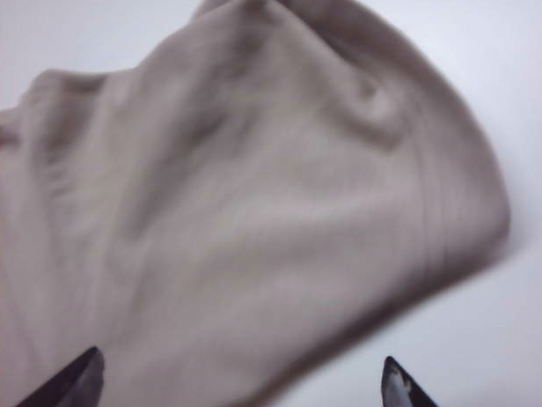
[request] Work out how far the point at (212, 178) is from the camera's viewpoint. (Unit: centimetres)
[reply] 19.4 cm
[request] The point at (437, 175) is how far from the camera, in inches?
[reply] 5.8 in
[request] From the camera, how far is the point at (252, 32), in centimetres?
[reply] 19.1 cm
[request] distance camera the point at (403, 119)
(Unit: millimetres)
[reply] 155 mm
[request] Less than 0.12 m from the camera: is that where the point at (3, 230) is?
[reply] no
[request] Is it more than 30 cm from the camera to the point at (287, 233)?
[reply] no
